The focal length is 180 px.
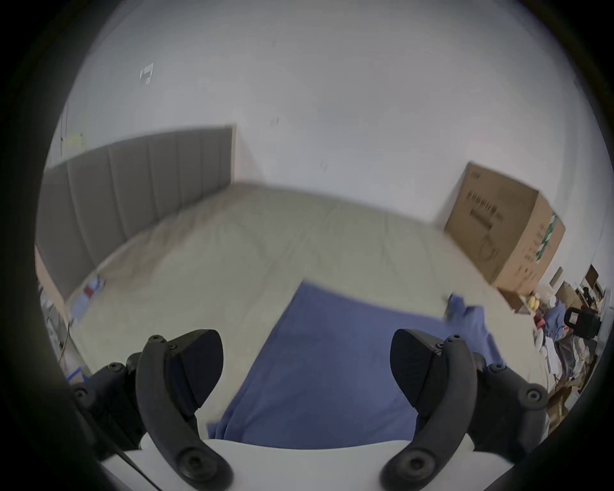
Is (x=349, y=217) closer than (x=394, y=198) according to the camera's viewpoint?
Yes

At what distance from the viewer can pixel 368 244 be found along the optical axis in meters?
0.650

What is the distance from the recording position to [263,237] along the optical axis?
0.582 m

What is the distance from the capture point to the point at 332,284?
1.488 feet

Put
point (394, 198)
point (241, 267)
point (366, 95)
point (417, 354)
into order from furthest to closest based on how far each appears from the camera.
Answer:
point (394, 198) > point (366, 95) > point (241, 267) > point (417, 354)

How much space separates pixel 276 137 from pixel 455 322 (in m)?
1.217

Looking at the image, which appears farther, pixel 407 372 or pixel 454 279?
pixel 454 279

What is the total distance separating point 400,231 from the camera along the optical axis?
805 mm

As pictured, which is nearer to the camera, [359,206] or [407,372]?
[407,372]

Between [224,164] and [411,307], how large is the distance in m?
1.146

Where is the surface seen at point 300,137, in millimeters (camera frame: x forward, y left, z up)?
(943, 43, 635)

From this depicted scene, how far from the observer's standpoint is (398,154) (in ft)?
2.911

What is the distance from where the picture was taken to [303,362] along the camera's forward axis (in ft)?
0.924

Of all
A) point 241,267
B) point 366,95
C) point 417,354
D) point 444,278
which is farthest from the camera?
point 366,95

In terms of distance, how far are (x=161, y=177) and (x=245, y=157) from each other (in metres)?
0.627

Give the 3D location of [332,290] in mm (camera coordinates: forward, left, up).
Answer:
(439, -63, -109)

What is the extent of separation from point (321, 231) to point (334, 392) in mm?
528

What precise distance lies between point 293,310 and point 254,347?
0.391 feet

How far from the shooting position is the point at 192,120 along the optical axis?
3.036 ft

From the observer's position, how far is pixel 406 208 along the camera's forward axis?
3.446 ft

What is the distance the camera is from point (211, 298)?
358 mm

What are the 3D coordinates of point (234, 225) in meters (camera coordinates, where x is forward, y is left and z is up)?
(0.625, 0.264, 0.076)

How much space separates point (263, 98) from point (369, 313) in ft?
3.931
